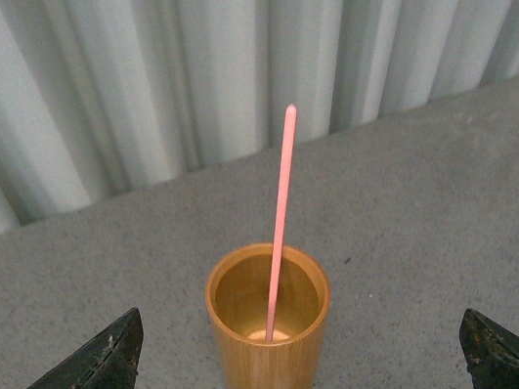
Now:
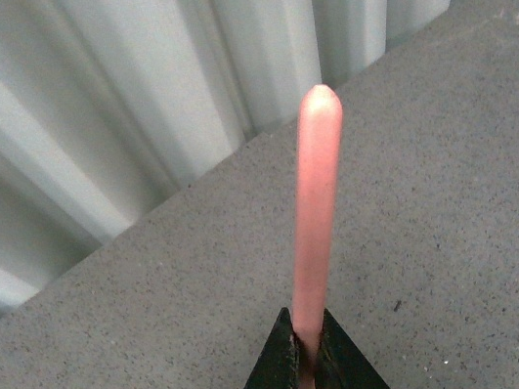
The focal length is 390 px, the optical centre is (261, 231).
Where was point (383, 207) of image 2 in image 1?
[352, 206]
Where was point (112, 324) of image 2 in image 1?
[146, 234]
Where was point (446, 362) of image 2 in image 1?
[370, 295]
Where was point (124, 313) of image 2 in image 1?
[156, 229]
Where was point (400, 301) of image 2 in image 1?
[350, 258]
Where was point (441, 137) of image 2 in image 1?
[401, 175]
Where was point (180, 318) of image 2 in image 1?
[196, 240]
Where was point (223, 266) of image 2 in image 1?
[234, 216]
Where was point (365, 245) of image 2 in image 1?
[334, 224]
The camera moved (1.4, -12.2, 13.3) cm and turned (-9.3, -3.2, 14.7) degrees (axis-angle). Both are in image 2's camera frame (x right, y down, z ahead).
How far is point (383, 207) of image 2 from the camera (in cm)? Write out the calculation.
Same point in image 1: (352, 206)
Lens distortion: small
Corrected for the turn = (352, 206) rotated by (9.3, 3.2, -14.7) degrees = (360, 115)
Parallax in y = 115 − 207 = -92 px
Pixels from centre = 115 − 231 = -116 px
Depth = (focal length × move down − pixels from centre × move ahead) ÷ parallax = (390 × (-12.2) − (-116) × 13.3) ÷ (-92) = (-4758 − (-1542.8)) ÷ (-92) = -3215.2 ÷ (-92) = 34.9 cm
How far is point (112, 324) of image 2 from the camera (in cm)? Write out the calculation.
Same point in image 1: (146, 234)
Lens distortion: small
Corrected for the turn = (146, 234) rotated by (9.3, 3.2, -14.7) degrees = (165, 198)
Parallax in y = 198 − 324 = -126 px
Pixels from centre = 198 − 231 = -33 px
Depth = (focal length × move down − pixels from centre × move ahead) ÷ parallax = (390 × (-12.2) − (-33) × 13.3) ÷ (-126) = (-4758 − (-438.9)) ÷ (-126) = -4319.1 ÷ (-126) = 34.3 cm
